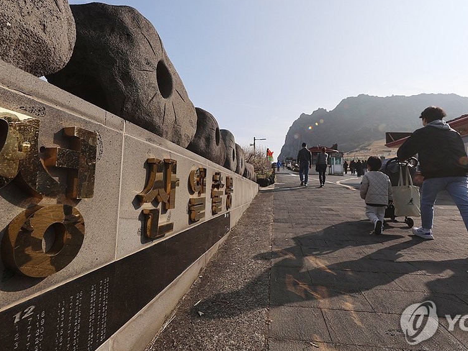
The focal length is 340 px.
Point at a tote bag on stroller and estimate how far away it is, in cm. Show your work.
Pixel: (405, 196)
Edges: (402, 168), (408, 216)
Size in the image = √((408 − 402)² + (216 − 168)²) = 48 px
Real size ≈ 50.0 cm
Depth = focal length × real size ÷ size in the image = 340 × 50.0 ÷ 48 = 354.2 cm
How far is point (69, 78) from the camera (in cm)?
145.8
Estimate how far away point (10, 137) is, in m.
0.85
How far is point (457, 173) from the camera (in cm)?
295.2
